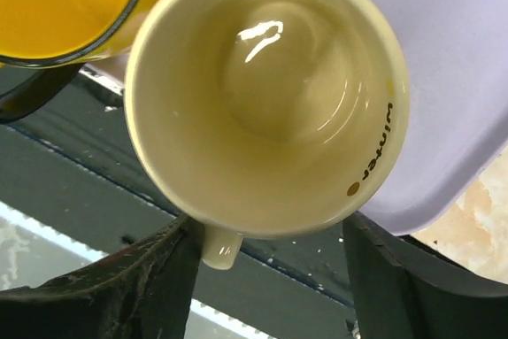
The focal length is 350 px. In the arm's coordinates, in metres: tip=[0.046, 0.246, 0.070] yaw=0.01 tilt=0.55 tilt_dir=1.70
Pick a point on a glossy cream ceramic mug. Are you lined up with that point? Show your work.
Glossy cream ceramic mug: at (266, 103)
Where the gripper would land: (283, 172)
Offset right in the picture ≈ -0.003 m
Offset up in the picture ≈ 0.049 m
Picture right, in the arm's axes = (cos(yaw), sin(yaw)) = (cos(0.01), sin(0.01)) = (1.000, 0.010)
Picture up, in the arm's axes = (-sin(yaw), cos(yaw)) = (-0.010, 1.000)
Move = offset right · picture right + offset up · picture up = -0.003 · (1.000, 0.010) + 0.049 · (-0.010, 1.000) = (-0.003, 0.049) m
Goal = tip + move = (0.046, 0.246) + (-0.003, 0.049) = (0.043, 0.295) m
Length of the move = √((-0.003)² + 0.049²) = 0.049 m
Lined up (within 0.02 m)? 0.049 ≥ 0.02, so no
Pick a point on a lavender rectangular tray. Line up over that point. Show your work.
Lavender rectangular tray: at (479, 21)
Where the gripper would land: (283, 172)
Offset right in the picture ≈ 0.097 m
Offset up in the picture ≈ 0.083 m
Picture right, in the arm's axes = (cos(yaw), sin(yaw)) = (cos(0.01), sin(0.01)) = (1.000, 0.010)
Picture up, in the arm's axes = (-sin(yaw), cos(yaw)) = (-0.010, 1.000)
Move = offset right · picture right + offset up · picture up = 0.097 · (1.000, 0.010) + 0.083 · (-0.010, 1.000) = (0.096, 0.084) m
Goal = tip + move = (0.046, 0.246) + (0.096, 0.084) = (0.142, 0.330) m
Length of the move = √(0.096² + 0.084²) = 0.128 m
Lined up to begin with (within 0.02 m)? 0.128 ≥ 0.02, so no
